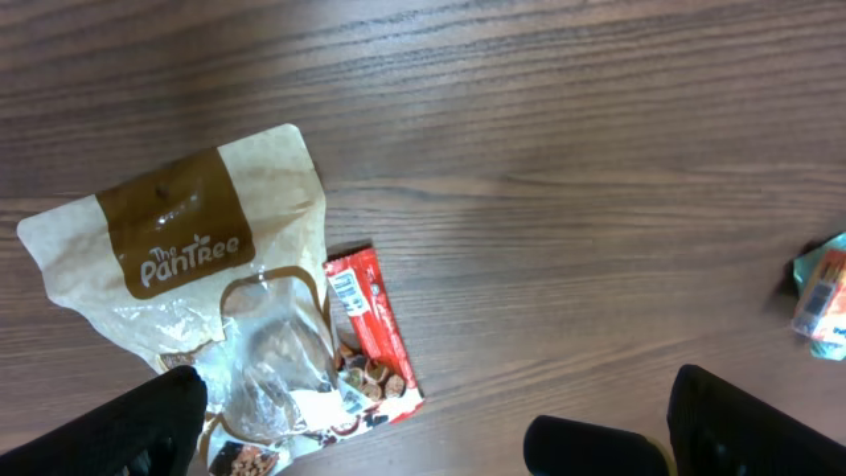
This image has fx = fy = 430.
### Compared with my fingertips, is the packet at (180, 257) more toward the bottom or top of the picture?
Top.

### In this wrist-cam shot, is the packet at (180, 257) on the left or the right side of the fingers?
Left.

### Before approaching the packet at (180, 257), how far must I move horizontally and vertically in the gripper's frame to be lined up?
5.1 in to the left, 1.4 in down.

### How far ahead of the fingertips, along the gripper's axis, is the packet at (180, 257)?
5.1 in.

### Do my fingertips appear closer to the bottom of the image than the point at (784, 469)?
No.

